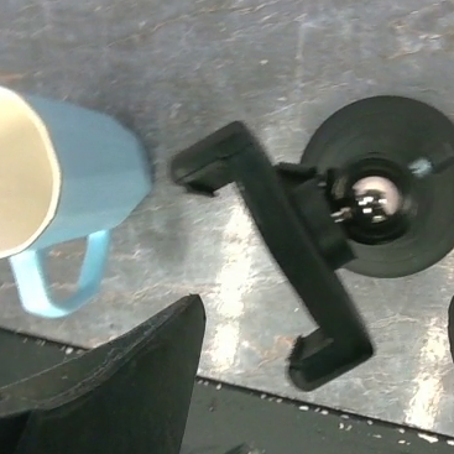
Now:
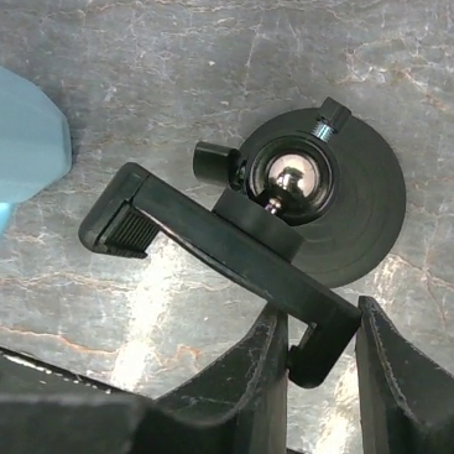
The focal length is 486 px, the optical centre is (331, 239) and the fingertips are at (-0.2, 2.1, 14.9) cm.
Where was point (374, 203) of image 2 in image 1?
[443, 180]
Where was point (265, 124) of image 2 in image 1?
[328, 119]
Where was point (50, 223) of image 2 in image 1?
[142, 240]
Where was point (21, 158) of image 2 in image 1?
[110, 189]
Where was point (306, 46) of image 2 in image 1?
[353, 26]
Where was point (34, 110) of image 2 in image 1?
[112, 142]
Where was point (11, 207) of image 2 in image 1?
[109, 232]
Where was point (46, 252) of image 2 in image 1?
[144, 267]
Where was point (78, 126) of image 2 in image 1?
[152, 146]
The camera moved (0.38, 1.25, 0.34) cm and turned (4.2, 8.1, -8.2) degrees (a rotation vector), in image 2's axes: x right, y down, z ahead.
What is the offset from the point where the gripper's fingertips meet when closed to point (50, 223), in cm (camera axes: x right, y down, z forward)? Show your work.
Same point in image 1: (142, 240)
Lens distortion: small
Corrected for the turn = (142, 240) rotated by (-4.2, -8.1, 8.2) degrees = (57, 243)
Parallax in y = 243 - 223 = 20 px
Pixels from centre = 243 - 239 = 4 px
Depth = (focal length · move down - pixels from centre · move ahead) / parallax = (486 · 1.25 - 4 · 0.34) / 20 = (607.5 - 1.36) / 20 = 606.14 / 20 = 30.3 cm
Right of the camera ≈ -17.7 cm
Down from the camera ≈ -1.0 cm
Offset = (right, down, depth) - fingertips = (-17.7, -1.0, 30.3) - (-0.2, 2.1, 14.9) = (-17.5, -3.1, 15.4) cm
Between the fingers? no
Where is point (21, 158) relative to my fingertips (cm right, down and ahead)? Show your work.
Same point in image 1: (110, 189)
Lens distortion: small
Corrected for the turn = (110, 189) rotated by (-4.2, -8.1, 8.2) degrees = (31, 184)
Parallax in y = 184 - 158 = 26 px
Pixels from centre = 184 - 239 = -55 px
Depth = (focal length · move down - pixels from centre · move ahead) / parallax = (486 · 1.25 - (-55) · 0.34) / 26 = (607.5 - (-18.7)) / 26 = 626.2 / 26 = 24.1 cm
Right of the camera ≈ -15.6 cm
Down from the camera ≈ -4.1 cm
Offset = (right, down, depth) - fingertips = (-15.6, -4.1, 24.1) - (-0.2, 2.1, 14.9) = (-15.4, -6.2, 9.2) cm
Between the fingers? no
